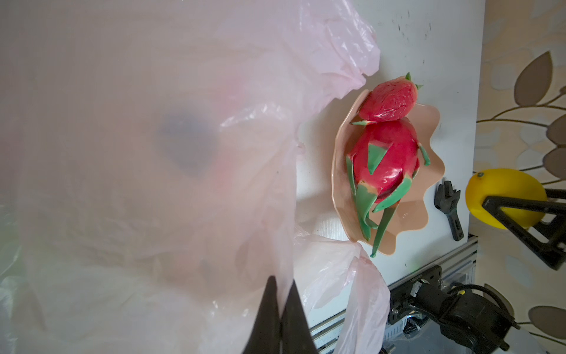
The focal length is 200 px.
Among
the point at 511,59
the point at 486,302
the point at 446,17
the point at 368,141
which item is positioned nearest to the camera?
the point at 368,141

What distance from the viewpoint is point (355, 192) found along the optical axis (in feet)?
0.952

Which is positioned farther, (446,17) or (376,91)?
(446,17)

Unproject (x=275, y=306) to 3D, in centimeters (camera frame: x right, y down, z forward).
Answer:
(-0.3, 4.6, 7.4)

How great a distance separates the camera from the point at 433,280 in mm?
484

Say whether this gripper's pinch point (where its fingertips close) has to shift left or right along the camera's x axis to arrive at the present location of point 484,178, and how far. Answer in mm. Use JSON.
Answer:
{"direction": "right", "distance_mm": 277}

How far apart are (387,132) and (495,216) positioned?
0.558 ft

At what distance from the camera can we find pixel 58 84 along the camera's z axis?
0.594 feet

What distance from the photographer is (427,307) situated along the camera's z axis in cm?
41.9

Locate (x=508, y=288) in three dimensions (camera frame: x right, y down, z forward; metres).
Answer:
(0.637, 0.296, 0.555)

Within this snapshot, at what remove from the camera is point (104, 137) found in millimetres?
198

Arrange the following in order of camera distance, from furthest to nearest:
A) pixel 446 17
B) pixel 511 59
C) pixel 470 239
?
pixel 470 239 → pixel 511 59 → pixel 446 17

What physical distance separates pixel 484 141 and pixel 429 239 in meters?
0.328

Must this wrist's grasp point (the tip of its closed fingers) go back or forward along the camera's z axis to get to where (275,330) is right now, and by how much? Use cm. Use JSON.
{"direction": "back", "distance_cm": 3.0}

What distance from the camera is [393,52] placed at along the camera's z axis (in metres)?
0.360

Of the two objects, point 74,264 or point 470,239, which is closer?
point 74,264

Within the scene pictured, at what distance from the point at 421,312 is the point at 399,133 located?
0.405m

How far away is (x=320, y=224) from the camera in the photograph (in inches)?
12.95

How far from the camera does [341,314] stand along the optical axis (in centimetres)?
37.1

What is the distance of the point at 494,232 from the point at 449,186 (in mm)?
264

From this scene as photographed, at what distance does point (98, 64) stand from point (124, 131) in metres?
0.062

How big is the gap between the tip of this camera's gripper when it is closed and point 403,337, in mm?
559

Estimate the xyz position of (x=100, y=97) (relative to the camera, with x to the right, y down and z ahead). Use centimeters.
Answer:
(-17.9, -7.3, 19.4)

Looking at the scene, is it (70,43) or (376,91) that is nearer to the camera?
(70,43)

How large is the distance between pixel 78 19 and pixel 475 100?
0.763m

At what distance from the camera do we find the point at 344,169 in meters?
0.319

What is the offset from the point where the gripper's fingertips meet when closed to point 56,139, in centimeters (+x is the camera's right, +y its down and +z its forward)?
(-21.1, -8.3, 8.9)
